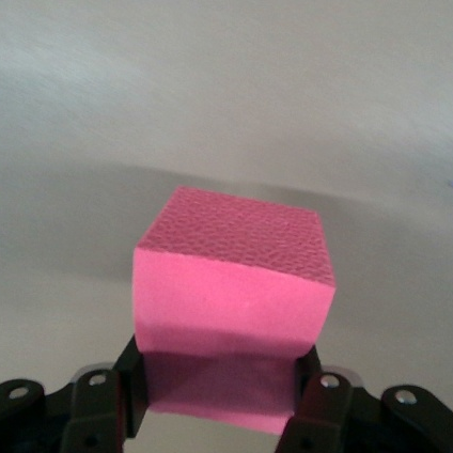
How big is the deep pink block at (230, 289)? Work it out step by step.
Physical size ≈ 8.0 cm
Edge pixels: (206, 417), (248, 199)
Size in the image = √((248 - 206)² + (417 - 199)²) = 222 px
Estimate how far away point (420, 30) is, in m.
0.230
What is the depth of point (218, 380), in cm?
13.1
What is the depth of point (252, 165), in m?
0.247
